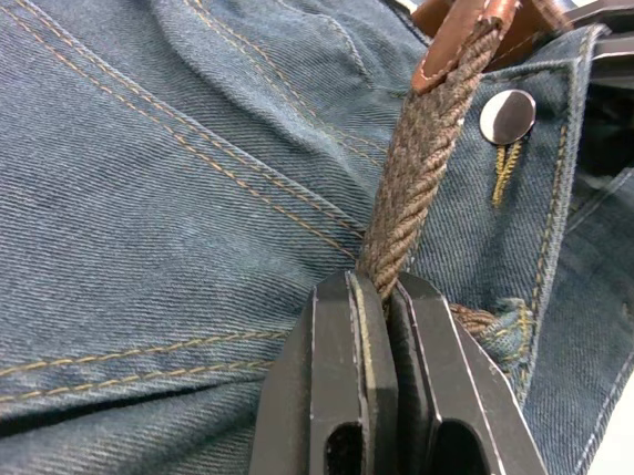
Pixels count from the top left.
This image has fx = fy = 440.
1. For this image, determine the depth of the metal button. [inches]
4.7
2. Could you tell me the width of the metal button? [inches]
0.6
